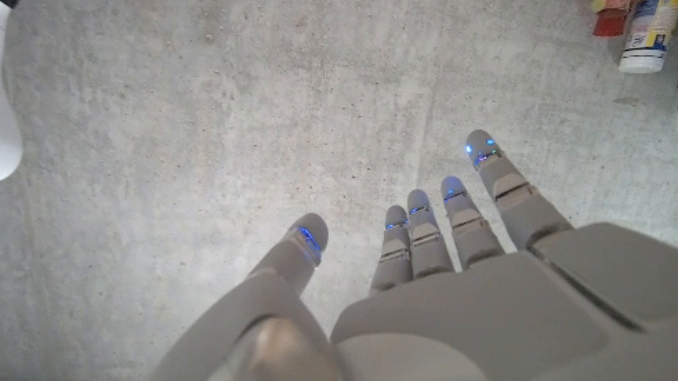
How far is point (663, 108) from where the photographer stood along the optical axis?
105.2 centimetres

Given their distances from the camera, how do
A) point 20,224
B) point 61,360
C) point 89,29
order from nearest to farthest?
point 89,29
point 20,224
point 61,360

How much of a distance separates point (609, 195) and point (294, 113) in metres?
1.188

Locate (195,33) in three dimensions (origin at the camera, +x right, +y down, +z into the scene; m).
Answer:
(-0.394, -0.397, 0.866)

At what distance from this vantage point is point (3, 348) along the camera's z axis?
40.89 inches

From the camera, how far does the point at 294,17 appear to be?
2.876 feet

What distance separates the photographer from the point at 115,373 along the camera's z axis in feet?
3.597

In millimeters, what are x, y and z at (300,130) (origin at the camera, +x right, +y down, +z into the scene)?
(-117, -170, 951)

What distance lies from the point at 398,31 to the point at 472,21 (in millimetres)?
234

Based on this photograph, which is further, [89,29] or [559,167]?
[559,167]

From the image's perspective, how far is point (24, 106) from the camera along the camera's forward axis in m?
0.877

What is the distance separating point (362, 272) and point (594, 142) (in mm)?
927

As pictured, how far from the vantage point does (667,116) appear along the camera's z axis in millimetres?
1061

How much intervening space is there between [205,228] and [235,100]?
0.387 m

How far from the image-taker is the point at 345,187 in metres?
1.007

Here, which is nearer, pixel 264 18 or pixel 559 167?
pixel 264 18

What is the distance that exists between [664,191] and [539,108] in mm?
652

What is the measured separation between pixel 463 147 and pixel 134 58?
1.009 m

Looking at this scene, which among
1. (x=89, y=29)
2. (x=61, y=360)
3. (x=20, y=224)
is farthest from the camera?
(x=61, y=360)

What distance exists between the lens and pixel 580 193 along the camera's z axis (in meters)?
1.101

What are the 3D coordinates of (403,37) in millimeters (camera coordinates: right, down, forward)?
(196, -419, 917)

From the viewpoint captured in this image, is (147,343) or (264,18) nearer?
(264,18)

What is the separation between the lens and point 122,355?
1.081 meters
